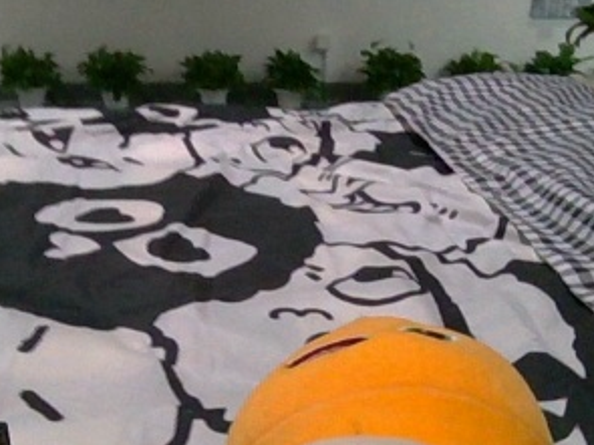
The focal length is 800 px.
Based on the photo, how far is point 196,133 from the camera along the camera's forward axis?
1.144 metres

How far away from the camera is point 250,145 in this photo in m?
1.089

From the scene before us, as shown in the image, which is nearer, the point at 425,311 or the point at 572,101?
the point at 425,311

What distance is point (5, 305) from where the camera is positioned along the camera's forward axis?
1.832ft

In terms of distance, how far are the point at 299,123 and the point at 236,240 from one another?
0.535 metres

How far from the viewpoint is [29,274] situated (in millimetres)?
616

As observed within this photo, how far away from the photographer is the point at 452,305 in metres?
0.593

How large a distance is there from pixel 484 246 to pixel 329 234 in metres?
0.140

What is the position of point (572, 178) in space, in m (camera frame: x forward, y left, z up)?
(0.836, -0.281, 0.044)

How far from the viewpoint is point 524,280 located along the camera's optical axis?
639 mm

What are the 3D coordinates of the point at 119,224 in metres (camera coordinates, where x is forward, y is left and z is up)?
(0.750, 0.167, -0.002)

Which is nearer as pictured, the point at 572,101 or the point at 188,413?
the point at 188,413

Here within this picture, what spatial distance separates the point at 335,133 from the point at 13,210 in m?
0.544

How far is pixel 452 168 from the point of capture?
981 mm

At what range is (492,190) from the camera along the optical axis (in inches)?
34.50

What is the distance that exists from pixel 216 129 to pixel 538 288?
2.177 feet

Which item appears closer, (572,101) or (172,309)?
(172,309)

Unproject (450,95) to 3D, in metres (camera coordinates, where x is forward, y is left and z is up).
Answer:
(1.318, -0.245, 0.203)

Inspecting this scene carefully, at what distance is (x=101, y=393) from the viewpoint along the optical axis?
1.481 ft

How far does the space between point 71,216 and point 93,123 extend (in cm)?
43.8

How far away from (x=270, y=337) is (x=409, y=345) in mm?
313
